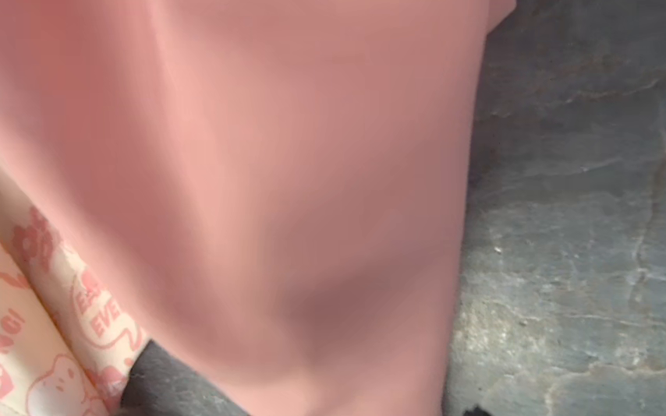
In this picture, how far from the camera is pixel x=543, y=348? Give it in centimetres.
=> approx. 18.2cm
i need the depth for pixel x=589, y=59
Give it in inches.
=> approx. 6.2in
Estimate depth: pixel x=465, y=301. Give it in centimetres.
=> approx. 18.6cm
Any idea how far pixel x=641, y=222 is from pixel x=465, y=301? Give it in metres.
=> approx. 0.058m
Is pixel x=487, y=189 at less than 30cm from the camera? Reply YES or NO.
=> YES
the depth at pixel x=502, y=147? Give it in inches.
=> approx. 6.7in
